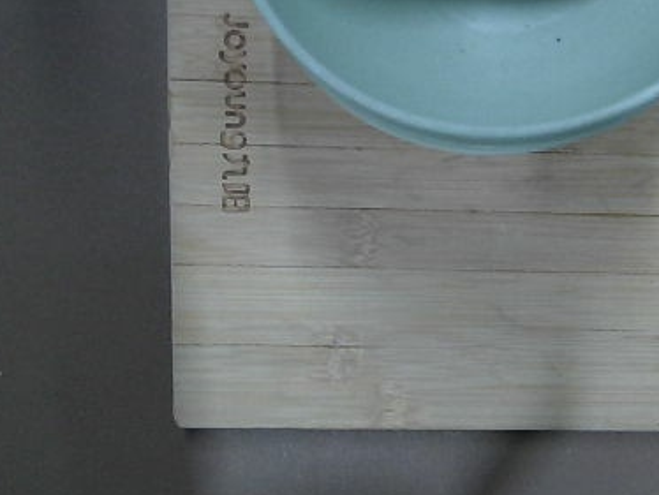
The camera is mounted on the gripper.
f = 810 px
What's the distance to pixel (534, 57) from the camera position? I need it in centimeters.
22.7 cm
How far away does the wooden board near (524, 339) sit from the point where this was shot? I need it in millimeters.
307 mm
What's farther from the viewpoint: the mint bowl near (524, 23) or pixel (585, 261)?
pixel (585, 261)
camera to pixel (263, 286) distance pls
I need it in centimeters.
30.7 cm
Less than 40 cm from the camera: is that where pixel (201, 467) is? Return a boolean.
true
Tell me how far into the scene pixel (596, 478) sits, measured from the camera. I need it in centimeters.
32.7 cm
